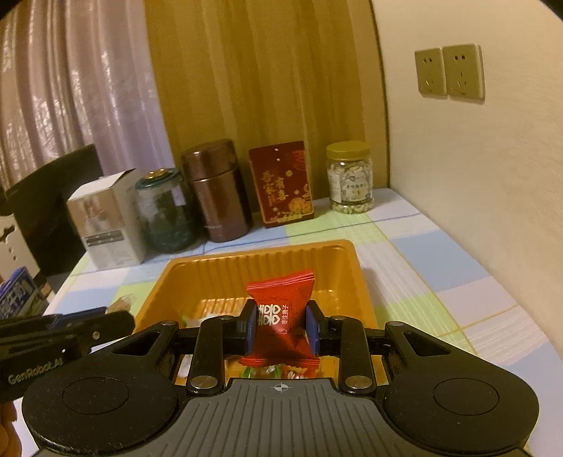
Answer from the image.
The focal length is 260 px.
Query: Please report the distance between the lens and the red packet at <282, 316>.
1. 8 centimetres
2. 13 centimetres
3. 21 centimetres
Result: 2.
Query: From the camera, how far is the spot at <292, 353>?
1. 12 centimetres
2. 41 centimetres
3. 74 centimetres
4. 22 centimetres
Result: 1.
Query: What depth does the camera see the spot at <400, 212> at?
1. 97 centimetres
2. 27 centimetres
3. 51 centimetres
4. 14 centimetres
Result: 3.
Query: Work out whether the spot at <149, 276> or the spot at <247, 218> is the more distant one.
1. the spot at <247, 218>
2. the spot at <149, 276>
Result: 1.
Query: Report the depth value at the spot at <330, 403>. Give it in cm. No need to be exact.
Result: 5 centimetres
Query: From this vantage point, how far off is the spot at <335, 246>?
1. 34 centimetres
2. 22 centimetres
3. 14 centimetres
Result: 1.
Query: The spot at <363, 304> is how far from the camera?
1. 90 centimetres
2. 25 centimetres
3. 47 centimetres
Result: 2.
